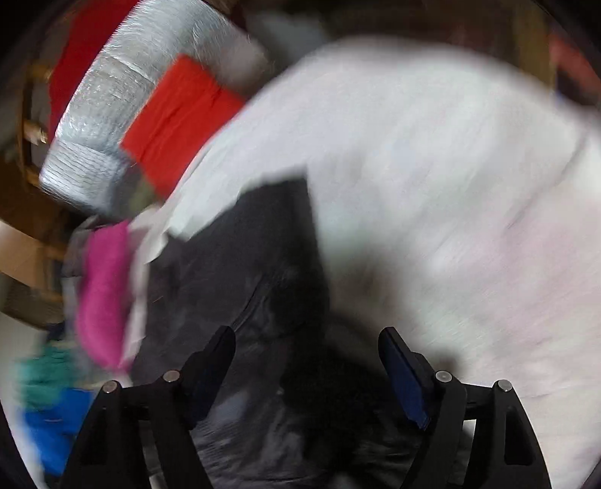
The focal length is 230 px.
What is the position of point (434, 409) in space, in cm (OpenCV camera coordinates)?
(4.4, 5.2, 5.2)

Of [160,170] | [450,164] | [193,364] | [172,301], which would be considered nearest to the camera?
[193,364]

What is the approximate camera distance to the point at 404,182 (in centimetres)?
15.9

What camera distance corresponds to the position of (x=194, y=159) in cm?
50.0

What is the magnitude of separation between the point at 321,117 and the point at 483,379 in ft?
0.951

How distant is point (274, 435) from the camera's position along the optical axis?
0.110 meters

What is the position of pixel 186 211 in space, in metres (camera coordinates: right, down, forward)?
(-0.216, -0.067, 0.402)

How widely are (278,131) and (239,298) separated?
0.756 ft

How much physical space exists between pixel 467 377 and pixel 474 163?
0.142m

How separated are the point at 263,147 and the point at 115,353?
0.551m

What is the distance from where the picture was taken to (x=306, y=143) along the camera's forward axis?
0.249 meters

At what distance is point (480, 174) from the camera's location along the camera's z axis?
0.400 feet

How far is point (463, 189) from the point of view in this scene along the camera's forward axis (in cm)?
12.8

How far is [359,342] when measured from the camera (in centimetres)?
13.1

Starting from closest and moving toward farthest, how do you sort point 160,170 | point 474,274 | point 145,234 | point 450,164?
1. point 474,274
2. point 450,164
3. point 145,234
4. point 160,170

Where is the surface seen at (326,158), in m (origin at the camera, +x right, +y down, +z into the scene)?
(0.025, -0.086, 0.221)

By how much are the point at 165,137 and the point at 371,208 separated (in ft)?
2.230

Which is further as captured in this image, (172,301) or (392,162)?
(172,301)

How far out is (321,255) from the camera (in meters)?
0.179

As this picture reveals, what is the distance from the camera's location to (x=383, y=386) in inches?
4.15

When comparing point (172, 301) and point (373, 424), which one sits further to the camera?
point (172, 301)

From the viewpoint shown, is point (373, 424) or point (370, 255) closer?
point (373, 424)

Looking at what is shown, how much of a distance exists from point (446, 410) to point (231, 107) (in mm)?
682
